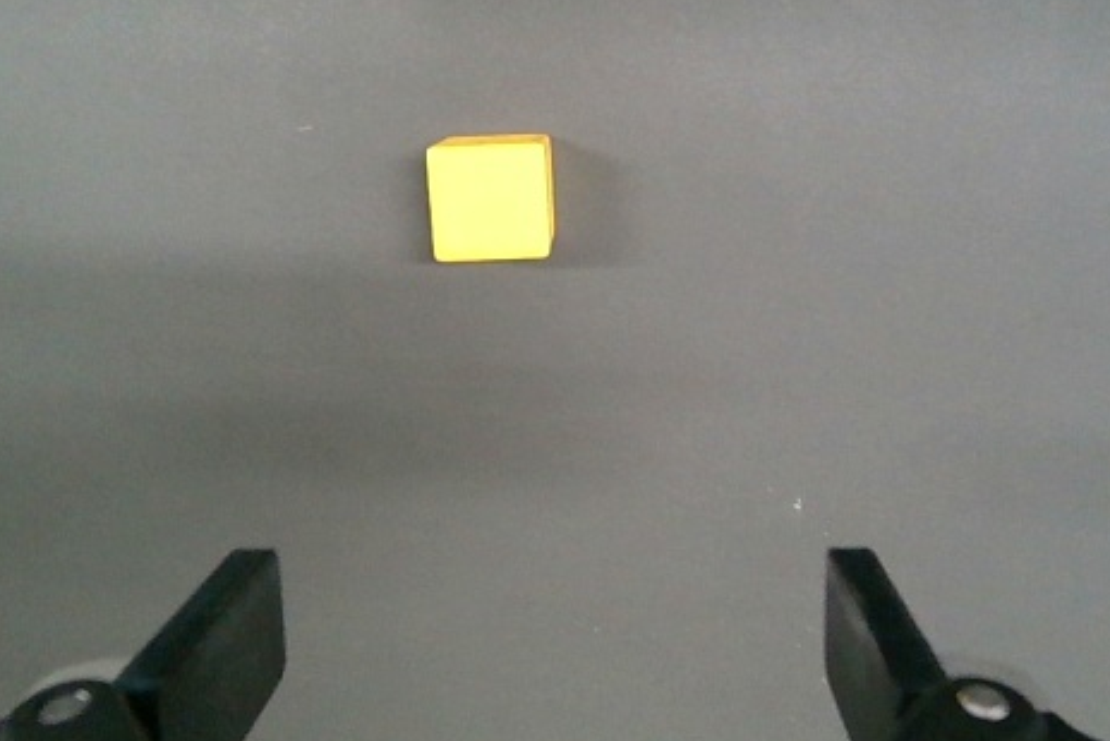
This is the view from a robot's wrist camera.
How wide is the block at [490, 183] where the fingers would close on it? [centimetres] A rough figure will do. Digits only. 5
